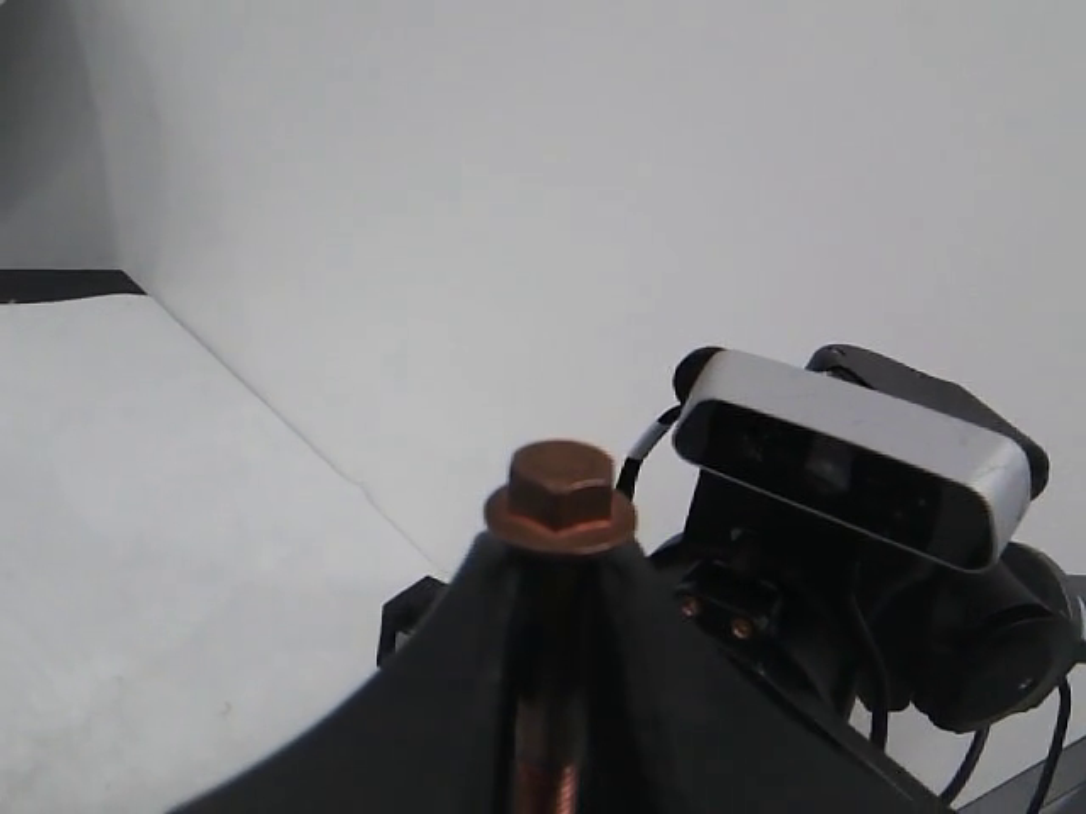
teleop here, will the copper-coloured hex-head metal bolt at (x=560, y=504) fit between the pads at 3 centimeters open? yes
